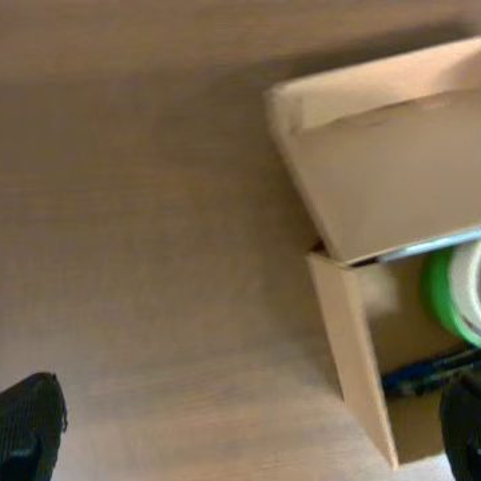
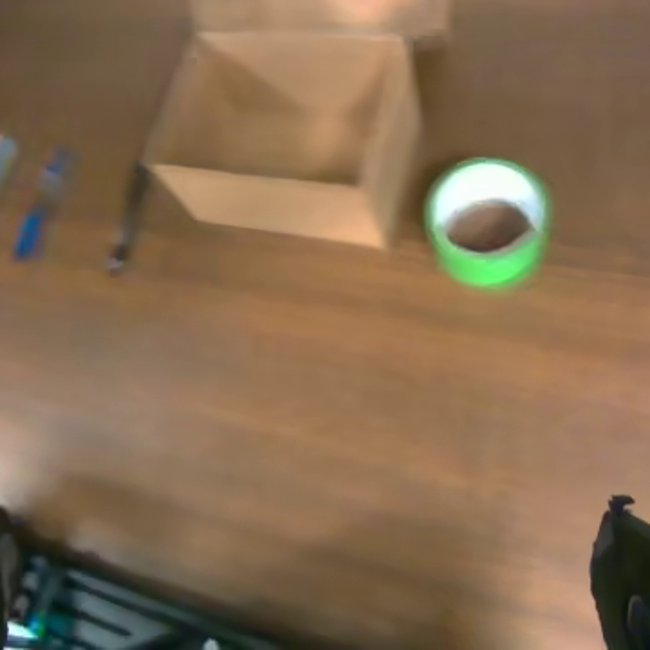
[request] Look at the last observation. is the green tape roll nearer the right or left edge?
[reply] right
